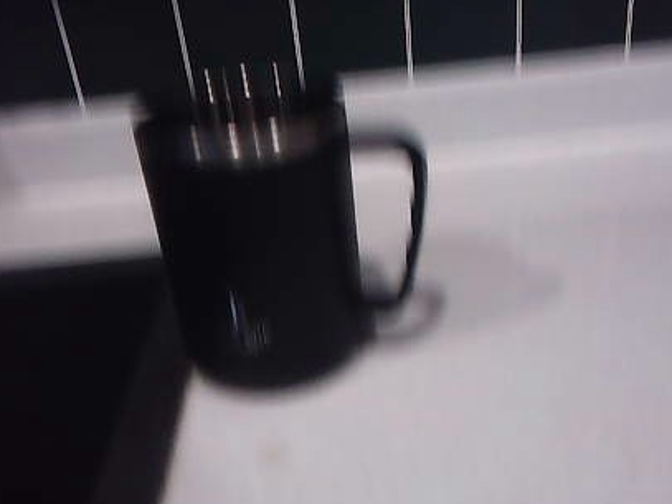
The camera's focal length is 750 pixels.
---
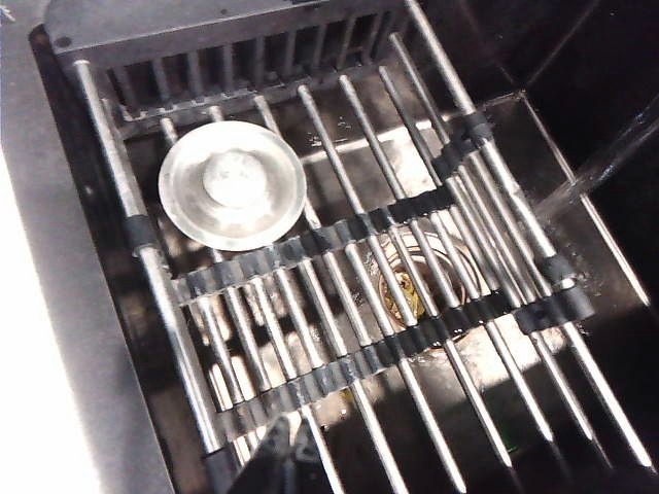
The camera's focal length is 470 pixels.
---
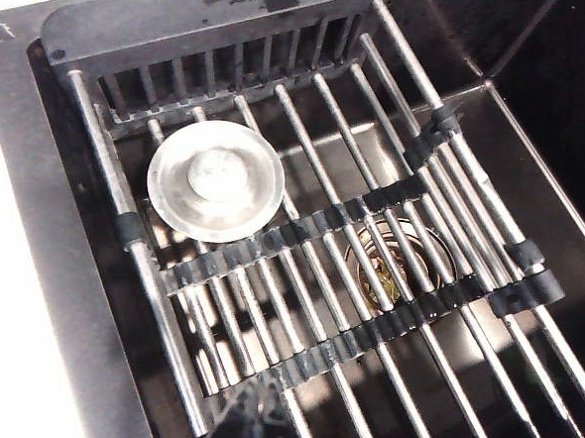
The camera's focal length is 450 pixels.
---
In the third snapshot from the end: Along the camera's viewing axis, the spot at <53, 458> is 29.5cm out.
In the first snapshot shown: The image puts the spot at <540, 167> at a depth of 51.7cm.
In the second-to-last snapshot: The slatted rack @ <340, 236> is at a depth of 29.7cm.
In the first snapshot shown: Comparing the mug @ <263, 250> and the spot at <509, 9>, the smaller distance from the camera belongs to the mug @ <263, 250>.
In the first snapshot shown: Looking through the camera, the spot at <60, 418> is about 31.9cm away.
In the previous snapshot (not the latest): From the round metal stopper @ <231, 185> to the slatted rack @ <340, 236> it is 7.4cm.
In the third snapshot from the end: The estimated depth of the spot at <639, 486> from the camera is 24.9cm.
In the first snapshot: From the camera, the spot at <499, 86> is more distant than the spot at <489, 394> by 22.6cm.
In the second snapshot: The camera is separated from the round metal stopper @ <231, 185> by 27.8cm.
